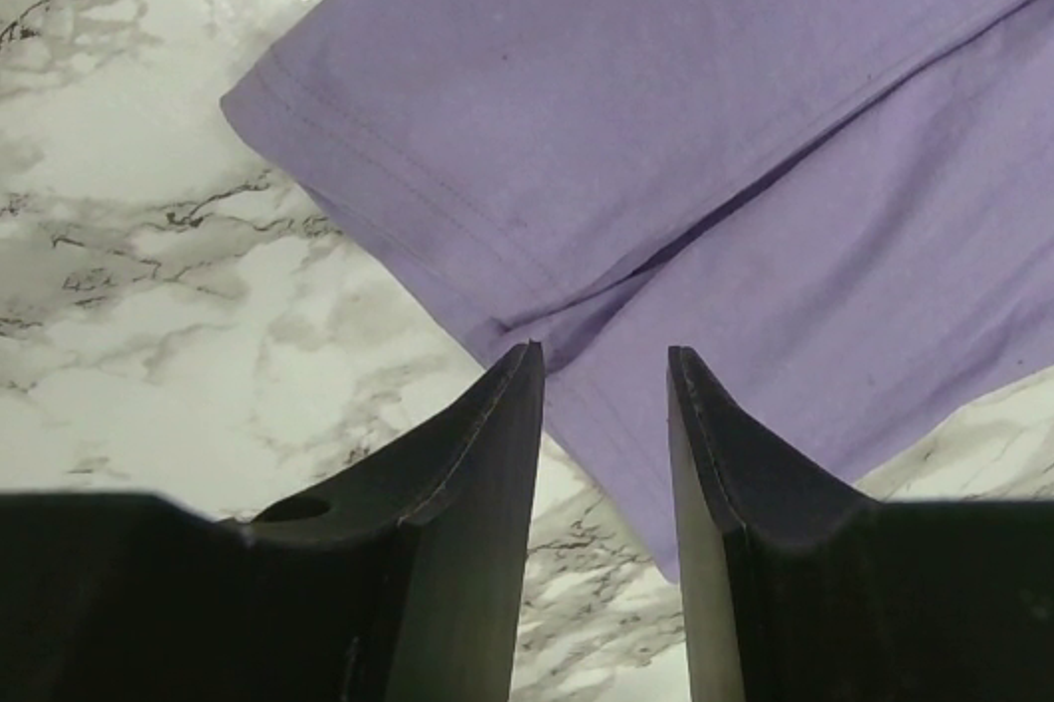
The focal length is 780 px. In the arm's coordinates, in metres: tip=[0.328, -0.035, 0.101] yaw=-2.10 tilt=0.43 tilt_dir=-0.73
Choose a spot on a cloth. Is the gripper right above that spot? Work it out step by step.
Cloth: pixel (852, 86)
Where the gripper would land: (588, 204)
Gap right in the picture: about 0.074 m
Gap up in the picture: about 0.033 m
Picture right, in the arm's axes = (cos(yaw), sin(yaw)) = (cos(-2.10), sin(-2.10)) = (-0.505, -0.863)
Picture up, in the arm's axes = (-sin(yaw), cos(yaw)) = (0.863, -0.505)
Move = gap right * picture right + gap up * picture up = 0.074 * (-0.505, -0.863) + 0.033 * (0.863, -0.505) = (-0.009, -0.081) m
New position = tip + move = (0.328, -0.035) + (-0.009, -0.081) = (0.319, -0.116) m
Length of the move = sqrt((-0.009)^2 + (-0.081)^2) = 0.081 m
Lined up (within 0.02 m)? 0.081 >= 0.02, so no
